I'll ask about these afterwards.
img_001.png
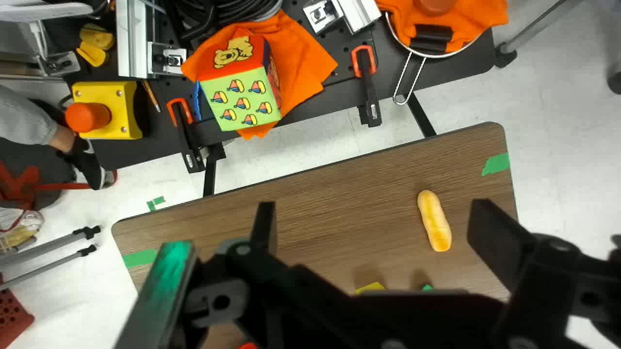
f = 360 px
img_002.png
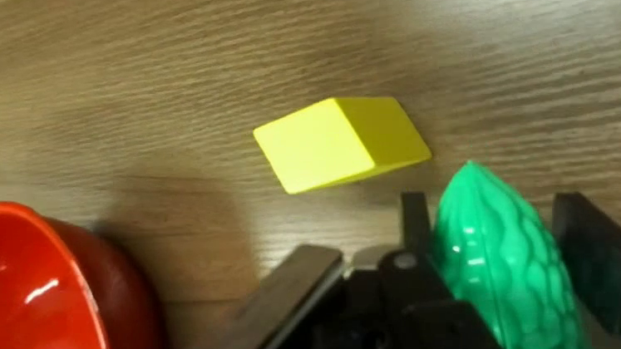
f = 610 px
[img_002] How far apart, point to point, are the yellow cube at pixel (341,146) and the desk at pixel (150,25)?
approximately 16.6 cm
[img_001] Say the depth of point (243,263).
approximately 10.9 cm
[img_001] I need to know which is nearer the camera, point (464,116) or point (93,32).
point (93,32)
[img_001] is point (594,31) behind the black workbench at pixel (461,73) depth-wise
yes
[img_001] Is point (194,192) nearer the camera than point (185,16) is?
no
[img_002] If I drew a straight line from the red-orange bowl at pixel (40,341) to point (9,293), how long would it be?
approximately 3.4 cm
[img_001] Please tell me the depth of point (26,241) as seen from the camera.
approximately 128.7 cm
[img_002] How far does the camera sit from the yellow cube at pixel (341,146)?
approximately 20.2 cm
